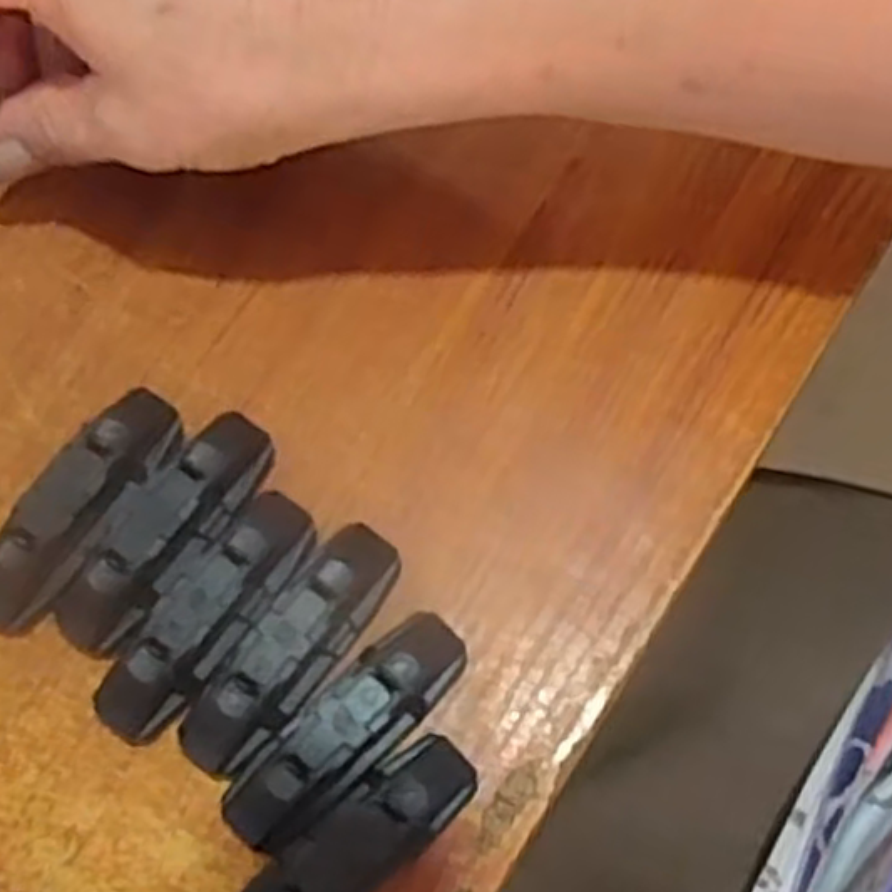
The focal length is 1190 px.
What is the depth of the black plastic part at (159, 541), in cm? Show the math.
Endpoints: (253, 423), (63, 634)
True size ≈ 7.5 cm
Apparent size = sqrt((253 - 63)^2 + (634 - 423)^2) = 284 px
Distance from the camera = focal length * true size / apparent size = 1190 * 7.5 / 284 = 31.4 cm
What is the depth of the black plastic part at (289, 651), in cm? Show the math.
Endpoints: (386, 540), (194, 764)
True size ≈ 7.6 cm
Apparent size = sqrt((386 - 194)^2 + (764 - 540)^2) = 295 px
Distance from the camera = focal length * true size / apparent size = 1190 * 7.6 / 295 = 30.7 cm
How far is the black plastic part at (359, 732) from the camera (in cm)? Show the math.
Endpoints: (236, 836), (451, 630)
True size ≈ 7.5 cm
Apparent size = sqrt((451 - 236)^2 + (836 - 630)^2) = 298 px
Distance from the camera = focal length * true size / apparent size = 1190 * 7.5 / 298 = 29.9 cm
